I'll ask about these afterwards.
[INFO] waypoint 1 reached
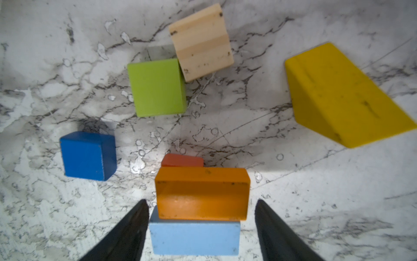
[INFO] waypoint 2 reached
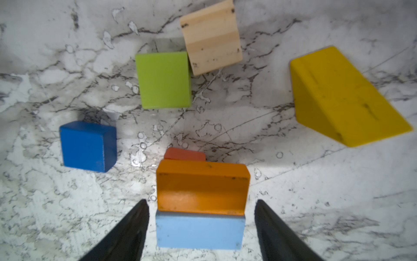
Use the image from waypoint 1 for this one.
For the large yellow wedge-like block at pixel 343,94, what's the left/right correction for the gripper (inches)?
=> 2.9 to the right
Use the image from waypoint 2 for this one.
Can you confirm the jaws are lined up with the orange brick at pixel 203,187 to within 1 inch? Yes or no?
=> yes
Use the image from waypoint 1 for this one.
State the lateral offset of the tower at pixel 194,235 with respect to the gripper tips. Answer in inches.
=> 0.2 to the left
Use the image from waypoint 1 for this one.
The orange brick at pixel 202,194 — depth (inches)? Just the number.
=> 3.5
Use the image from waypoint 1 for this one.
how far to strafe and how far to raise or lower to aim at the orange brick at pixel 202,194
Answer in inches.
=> 0.0 to the right / 0.5 up
